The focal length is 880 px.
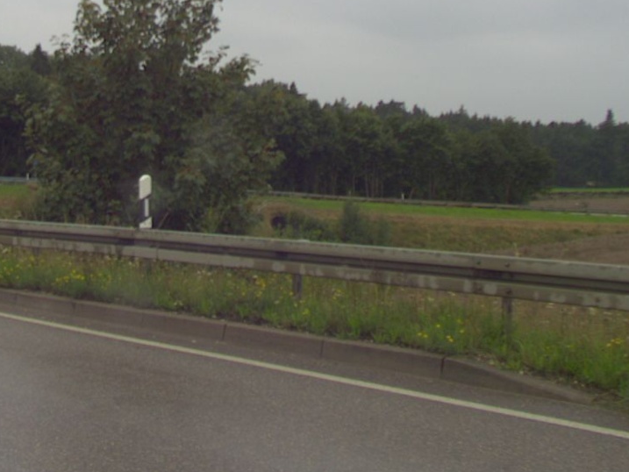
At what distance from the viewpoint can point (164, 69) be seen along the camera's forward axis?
50.1 ft

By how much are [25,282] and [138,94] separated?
5.42 metres

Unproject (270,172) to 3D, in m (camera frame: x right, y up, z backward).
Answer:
(-0.69, 0.98, -14.06)

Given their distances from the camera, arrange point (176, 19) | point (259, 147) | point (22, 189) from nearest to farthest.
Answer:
1. point (259, 147)
2. point (176, 19)
3. point (22, 189)

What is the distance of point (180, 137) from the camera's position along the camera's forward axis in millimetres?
15562

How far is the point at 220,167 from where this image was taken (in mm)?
14567

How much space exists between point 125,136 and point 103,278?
5774mm

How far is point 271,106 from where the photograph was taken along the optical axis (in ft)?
49.0

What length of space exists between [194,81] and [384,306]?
471 centimetres

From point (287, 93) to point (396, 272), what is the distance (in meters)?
8.07

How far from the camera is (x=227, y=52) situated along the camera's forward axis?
1474 cm

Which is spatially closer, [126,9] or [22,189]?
[126,9]

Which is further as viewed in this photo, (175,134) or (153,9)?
(175,134)

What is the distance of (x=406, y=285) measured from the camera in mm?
8412

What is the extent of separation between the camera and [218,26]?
15.6 metres

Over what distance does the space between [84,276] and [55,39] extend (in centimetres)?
690

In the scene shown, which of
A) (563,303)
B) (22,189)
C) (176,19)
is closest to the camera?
(563,303)

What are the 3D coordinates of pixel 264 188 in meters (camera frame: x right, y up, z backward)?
(-0.79, 0.74, -14.08)

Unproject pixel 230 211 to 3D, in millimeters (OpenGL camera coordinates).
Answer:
(-1368, 378, -14425)

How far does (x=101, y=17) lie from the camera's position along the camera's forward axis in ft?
45.4

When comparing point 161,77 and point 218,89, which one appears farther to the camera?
point 161,77

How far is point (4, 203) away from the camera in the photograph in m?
72.7

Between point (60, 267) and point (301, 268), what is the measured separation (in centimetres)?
334
